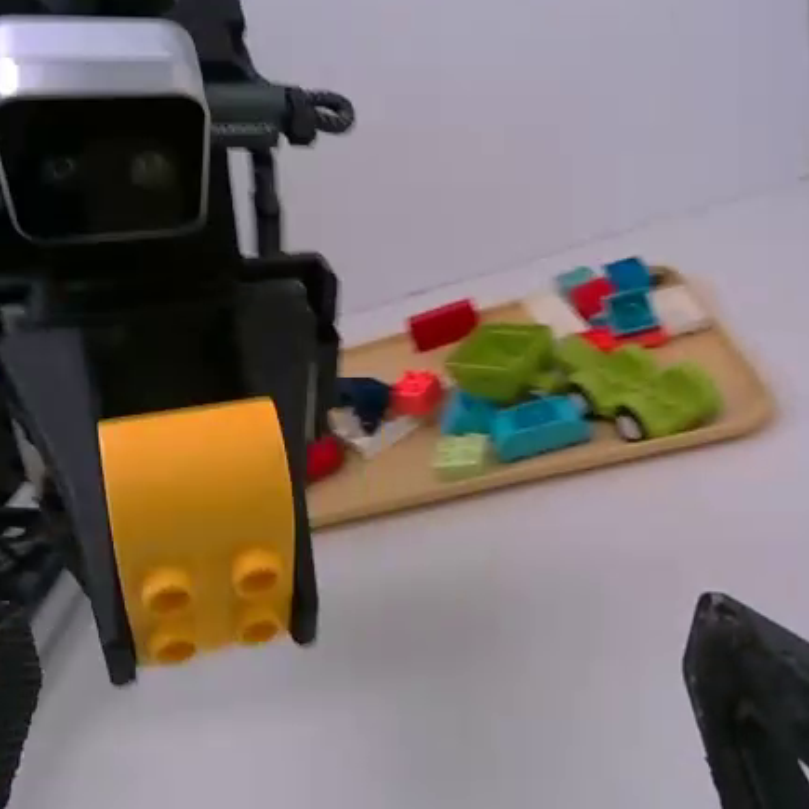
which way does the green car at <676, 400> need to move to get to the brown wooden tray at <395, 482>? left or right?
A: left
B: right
A
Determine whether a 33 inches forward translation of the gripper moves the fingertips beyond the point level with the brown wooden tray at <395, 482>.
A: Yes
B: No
A
